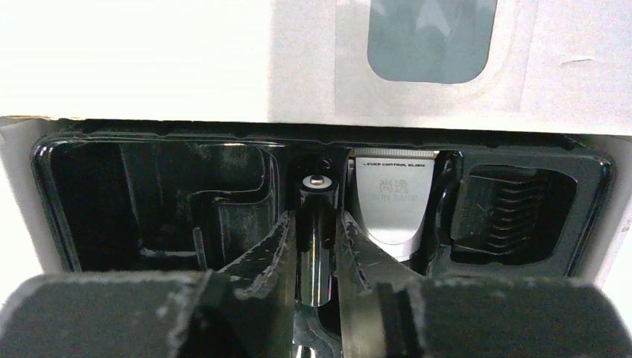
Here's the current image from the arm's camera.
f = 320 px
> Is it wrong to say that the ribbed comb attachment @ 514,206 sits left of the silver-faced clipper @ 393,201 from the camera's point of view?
yes
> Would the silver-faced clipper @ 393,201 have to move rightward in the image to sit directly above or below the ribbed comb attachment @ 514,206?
yes
